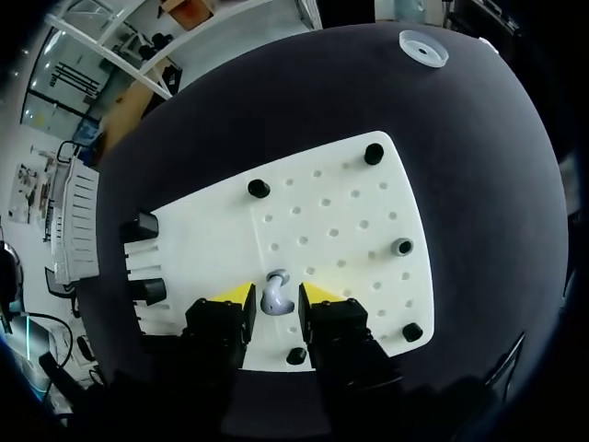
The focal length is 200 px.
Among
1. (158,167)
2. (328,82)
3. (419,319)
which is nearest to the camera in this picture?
(419,319)

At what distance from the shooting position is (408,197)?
4.38 inches

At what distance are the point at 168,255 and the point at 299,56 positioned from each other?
0.244 metres

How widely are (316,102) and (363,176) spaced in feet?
0.255

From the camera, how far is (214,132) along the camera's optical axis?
17.0 cm

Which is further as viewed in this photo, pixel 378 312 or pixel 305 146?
pixel 305 146

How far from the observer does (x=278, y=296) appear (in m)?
0.093

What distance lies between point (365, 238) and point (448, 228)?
6.8 centimetres

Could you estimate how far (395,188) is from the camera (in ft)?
0.375

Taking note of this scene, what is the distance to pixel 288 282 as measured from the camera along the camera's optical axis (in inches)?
4.92

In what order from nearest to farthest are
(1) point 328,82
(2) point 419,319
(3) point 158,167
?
(2) point 419,319 → (1) point 328,82 → (3) point 158,167

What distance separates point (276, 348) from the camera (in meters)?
0.120

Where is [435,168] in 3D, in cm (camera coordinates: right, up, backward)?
(11.5, 3.5, -11.0)

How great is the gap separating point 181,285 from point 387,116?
0.228m

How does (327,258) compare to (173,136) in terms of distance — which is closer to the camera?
(327,258)

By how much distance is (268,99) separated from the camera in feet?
0.519

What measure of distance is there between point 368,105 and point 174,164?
197mm

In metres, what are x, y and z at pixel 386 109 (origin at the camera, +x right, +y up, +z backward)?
(0.085, 0.087, -0.127)

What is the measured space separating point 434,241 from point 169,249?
22.0 centimetres

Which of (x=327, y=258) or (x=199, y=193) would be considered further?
(x=199, y=193)

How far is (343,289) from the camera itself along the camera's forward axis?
4.51 inches

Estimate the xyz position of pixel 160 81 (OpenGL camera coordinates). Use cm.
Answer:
(-92.8, 101.3, -99.5)

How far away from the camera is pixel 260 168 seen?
5.65 inches
